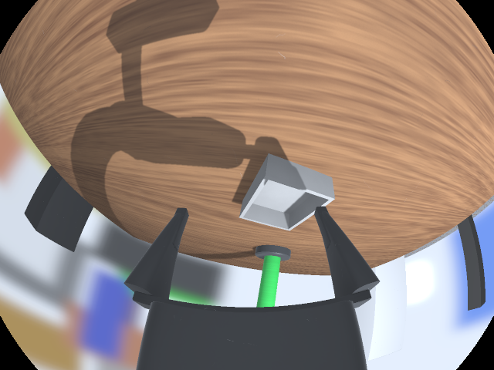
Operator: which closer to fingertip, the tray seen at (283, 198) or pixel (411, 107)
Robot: tray
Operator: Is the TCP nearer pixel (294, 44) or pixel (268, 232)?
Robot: pixel (294, 44)
